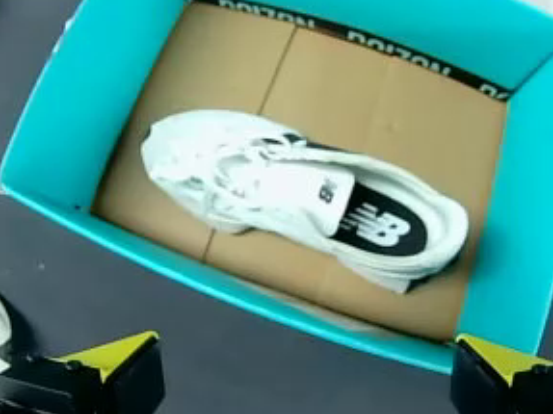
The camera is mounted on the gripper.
Q1. On a mirror-reversed display of this view, which side of the shoebox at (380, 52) would the shoe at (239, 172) show up on, left or right?
A1. right

Q2. If y grows downward from the top of the photo, does the black insole have a smaller y than the shoebox?
A2. no

Q3. If you subtract the horizontal image position of the shoe from that of the shoebox, measured from the left edge, is the result positive?
A3. yes

Q4. If an object sitting exactly at the photo's centre swapped places with the black insole, which way would the black insole move, left or right?
A4. left

Q5. Suppose you trimmed away the right half of the picture. Would most of the black insole remain?
A5. no

